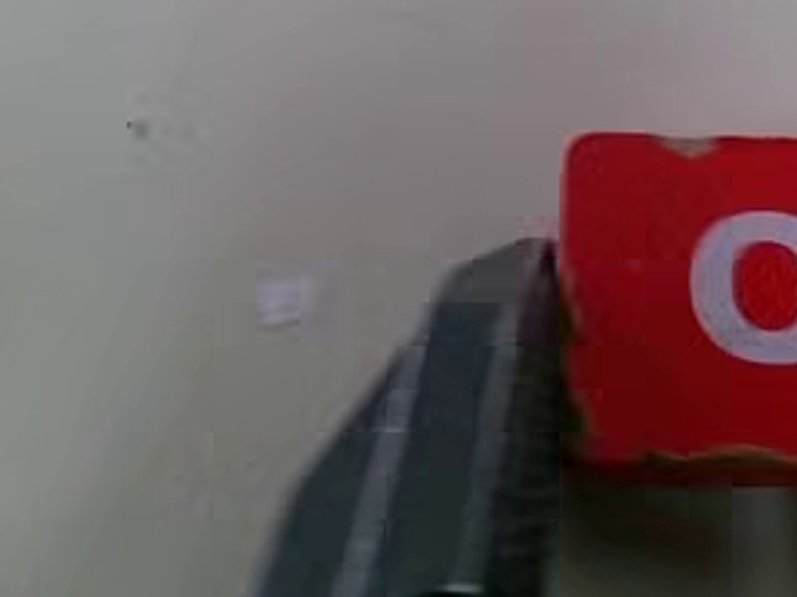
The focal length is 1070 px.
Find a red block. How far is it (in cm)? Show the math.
Location: (741, 271)
Edge pixels: (745, 139), (745, 482)
Size in the image = 482 - 139 = 343 px
True size ~ 3.3 cm
Depth = focal length * true size / size in the image = 1070 * 3.3 / 343 = 10.3 cm
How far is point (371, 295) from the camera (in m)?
0.111
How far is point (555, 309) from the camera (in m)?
0.095
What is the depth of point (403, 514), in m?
0.066
